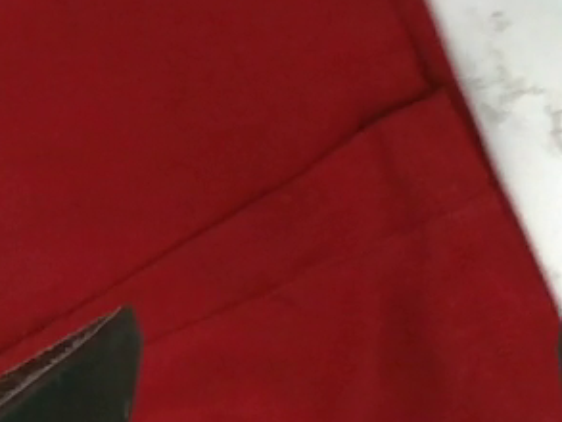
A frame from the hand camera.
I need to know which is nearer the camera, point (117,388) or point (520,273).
Point (117,388).
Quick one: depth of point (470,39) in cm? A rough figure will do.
Approximately 25 cm.
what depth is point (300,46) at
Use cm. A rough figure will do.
Approximately 27 cm.
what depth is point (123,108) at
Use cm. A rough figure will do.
Approximately 29 cm.
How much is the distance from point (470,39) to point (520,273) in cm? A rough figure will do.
Approximately 8 cm.
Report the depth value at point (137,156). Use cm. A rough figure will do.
Approximately 30 cm.
